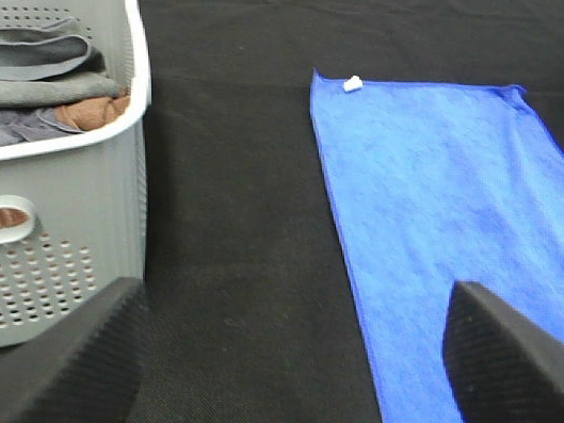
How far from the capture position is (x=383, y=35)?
0.893m

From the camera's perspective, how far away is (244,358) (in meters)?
0.428

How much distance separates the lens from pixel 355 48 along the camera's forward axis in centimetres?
84.4

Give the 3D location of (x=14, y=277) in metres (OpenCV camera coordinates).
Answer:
(-0.175, 0.043, 0.357)

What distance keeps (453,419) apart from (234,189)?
303mm

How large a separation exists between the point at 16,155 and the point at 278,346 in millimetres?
249

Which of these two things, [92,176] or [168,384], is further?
[168,384]

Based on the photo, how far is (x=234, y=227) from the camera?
1.730 ft

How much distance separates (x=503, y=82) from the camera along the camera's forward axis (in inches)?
31.95

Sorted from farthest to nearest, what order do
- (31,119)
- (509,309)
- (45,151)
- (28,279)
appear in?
(31,119), (28,279), (45,151), (509,309)

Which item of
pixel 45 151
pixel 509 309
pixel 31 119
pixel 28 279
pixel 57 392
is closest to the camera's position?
pixel 57 392

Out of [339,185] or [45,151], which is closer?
[45,151]

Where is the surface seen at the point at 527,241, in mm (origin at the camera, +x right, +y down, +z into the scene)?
(259, 31, 554)

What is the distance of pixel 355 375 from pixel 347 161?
0.900 ft

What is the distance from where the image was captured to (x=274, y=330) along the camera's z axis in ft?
1.469

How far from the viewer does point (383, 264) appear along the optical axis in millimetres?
511

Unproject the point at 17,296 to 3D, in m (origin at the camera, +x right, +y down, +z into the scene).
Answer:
(-0.180, 0.057, 0.372)

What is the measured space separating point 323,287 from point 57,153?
268 millimetres

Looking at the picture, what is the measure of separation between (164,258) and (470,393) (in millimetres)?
410

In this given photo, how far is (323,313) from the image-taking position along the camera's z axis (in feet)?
1.523

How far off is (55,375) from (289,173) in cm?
52.3

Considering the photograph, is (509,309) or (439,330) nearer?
(509,309)

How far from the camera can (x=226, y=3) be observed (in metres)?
0.920
